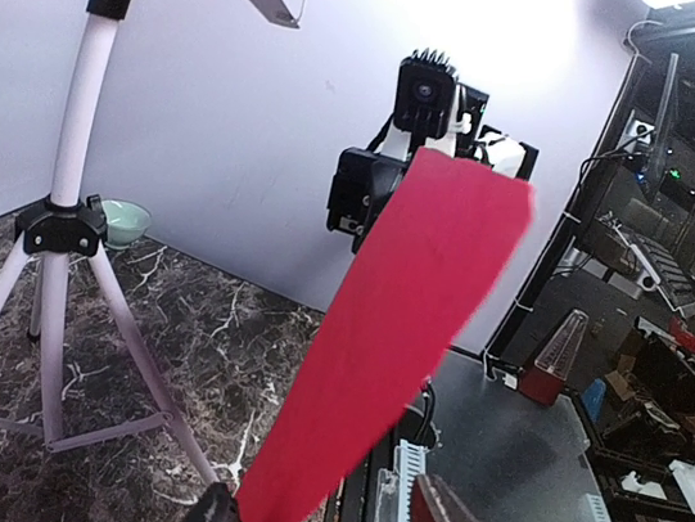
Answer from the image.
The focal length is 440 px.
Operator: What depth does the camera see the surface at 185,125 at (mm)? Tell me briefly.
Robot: Seen from the camera, the surface at 185,125 lies at a depth of 814 millimeters.
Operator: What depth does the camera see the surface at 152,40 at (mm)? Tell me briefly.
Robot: Seen from the camera, the surface at 152,40 lies at a depth of 755 millimeters.
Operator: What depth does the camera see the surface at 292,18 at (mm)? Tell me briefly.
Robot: Seen from the camera, the surface at 292,18 lies at a depth of 312 millimeters.
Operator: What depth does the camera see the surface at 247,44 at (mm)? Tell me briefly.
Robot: Seen from the camera, the surface at 247,44 lies at a depth of 746 millimeters.
